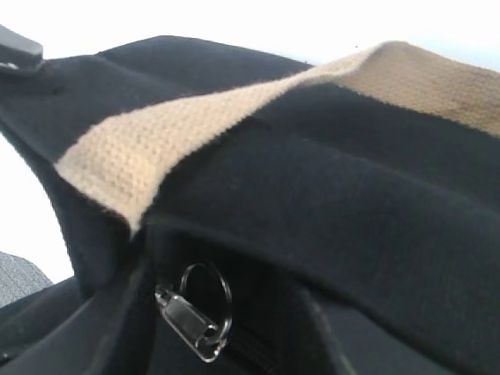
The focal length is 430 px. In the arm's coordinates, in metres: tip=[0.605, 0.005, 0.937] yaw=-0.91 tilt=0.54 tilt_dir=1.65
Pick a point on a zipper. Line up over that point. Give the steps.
Zipper: pixel (201, 322)
Where the gripper would land: (215, 286)
Gap right in the image ≈ 0.001 m
Gap up in the image ≈ -0.005 m
Image right, in the arm's axes = (cos(yaw), sin(yaw)) = (cos(-0.91), sin(-0.91)) = (0.614, -0.790)
Image up, in the arm's axes = (-sin(yaw), cos(yaw)) = (0.790, 0.614)
Move = gap right × image right + gap up × image up = 0.001 × (0.614, -0.790) + (-0.005) × (0.790, 0.614) = (-0.003, -0.004) m
Target = tip + move = (0.605, 0.005) + (-0.003, -0.004) = (0.602, 0.001) m
Length of the move = √((-0.003)² + (-0.004)²) = 0.005 m
Lined up already (within 0.02 m)? 0.005 < 0.02, so yes
